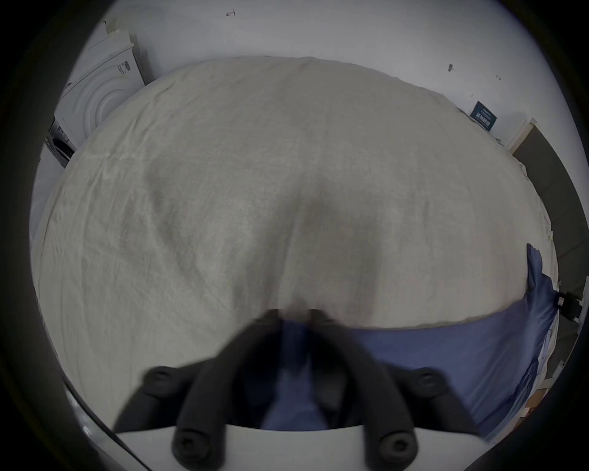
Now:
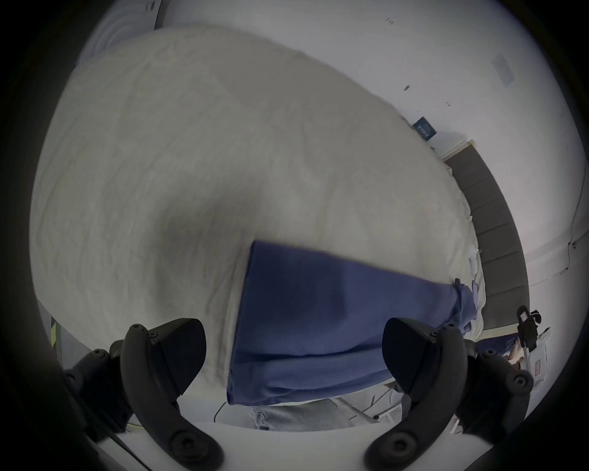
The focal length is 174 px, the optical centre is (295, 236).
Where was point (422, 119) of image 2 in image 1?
[478, 104]
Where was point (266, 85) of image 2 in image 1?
[227, 177]
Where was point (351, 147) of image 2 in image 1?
[413, 287]
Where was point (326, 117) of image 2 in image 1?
[360, 216]
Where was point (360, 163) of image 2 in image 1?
[426, 324]
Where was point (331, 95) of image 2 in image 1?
[364, 129]
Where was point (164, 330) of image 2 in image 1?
on the gripper
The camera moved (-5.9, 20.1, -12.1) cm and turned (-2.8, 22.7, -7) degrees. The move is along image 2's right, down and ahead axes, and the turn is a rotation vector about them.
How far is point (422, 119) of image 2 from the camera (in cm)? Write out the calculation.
Match in image 1: (478, 104)
Lens distortion: too large to triangulate
Depth ≈ 75.4 cm
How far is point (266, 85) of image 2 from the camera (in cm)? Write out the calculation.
Match in image 1: (227, 177)
Lens distortion: too large to triangulate
Depth ≈ 23.7 cm
